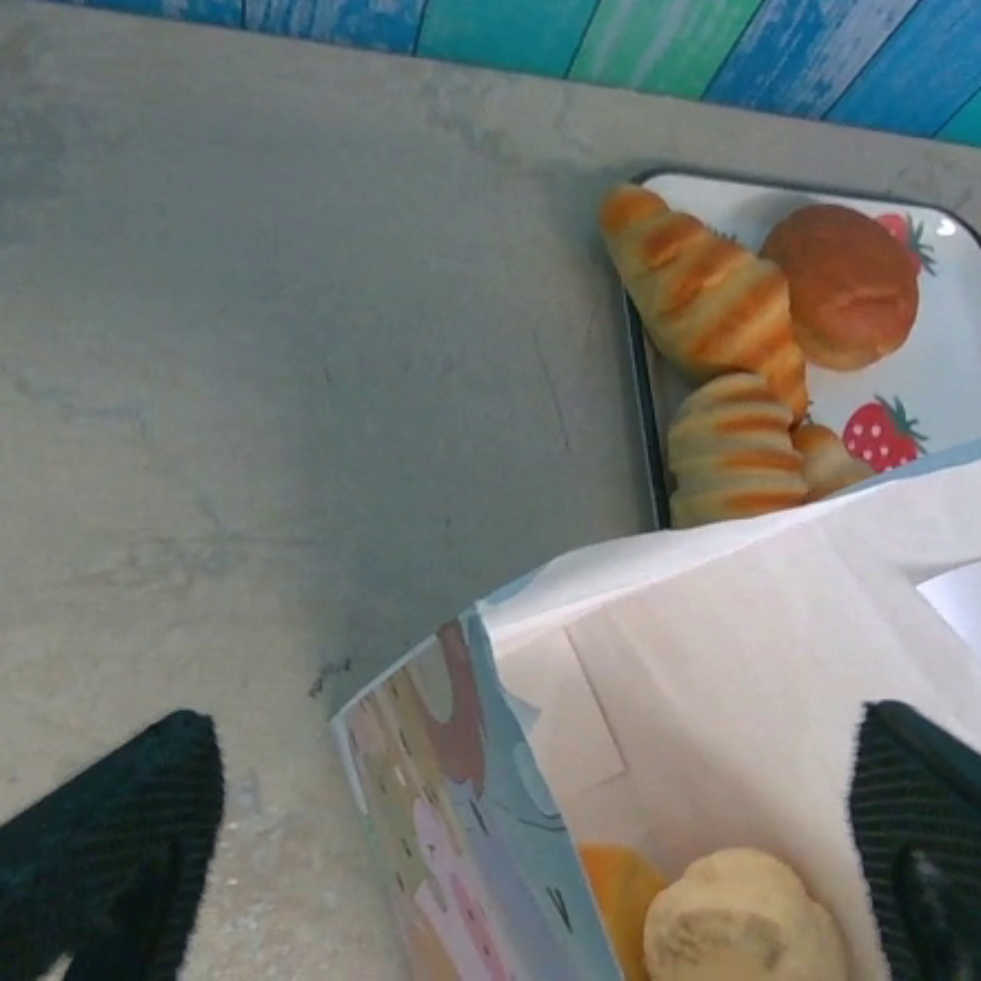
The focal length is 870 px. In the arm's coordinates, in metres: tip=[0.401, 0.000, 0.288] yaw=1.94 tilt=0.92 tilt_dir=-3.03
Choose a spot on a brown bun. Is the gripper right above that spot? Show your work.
Brown bun: at (842, 285)
Going straight down, the gripper lands at: (495, 760)
Error right in the picture ≈ 0.242 m
Error up in the picture ≈ 0.252 m
Picture right, in the arm's axes = (cos(yaw), sin(yaw)) = (cos(1.94), sin(1.94)) = (-0.361, 0.933)
Picture up, in the arm's axes = (-sin(yaw), cos(yaw)) = (-0.933, -0.361)
Move = error right × picture right + error up × picture up = 0.242 × (-0.361, 0.933) + 0.252 × (-0.933, -0.361) = (-0.322, 0.135) m
New position = tip + move = (0.401, 0.000) + (-0.322, 0.135) = (0.079, 0.135) m
Distance to move = √((-0.322)² + 0.135²) = 0.349 m
Lined up (within 0.02 m)? 0.349 ≥ 0.02, so no
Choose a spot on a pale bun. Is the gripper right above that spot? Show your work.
Pale bun: at (746, 931)
Going straight down, the gripper lands at: (495, 760)
Error right in the picture ≈ 0.124 m
Error up in the picture ≈ -0.039 m
Picture right, in the arm's axes = (cos(yaw), sin(yaw)) = (cos(1.94), sin(1.94)) = (-0.361, 0.933)
Picture up, in the arm's axes = (-sin(yaw), cos(yaw)) = (-0.933, -0.361)
Move = error right × picture right + error up × picture up = 0.124 × (-0.361, 0.933) + (-0.039) × (-0.933, -0.361) = (-0.008, 0.130) m
New position = tip + move = (0.401, 0.000) + (-0.008, 0.130) = (0.393, 0.130) m
Distance to move = √((-0.008)² + 0.130²) = 0.130 m
Lined up (within 0.02 m)? 0.130 ≥ 0.02, so no
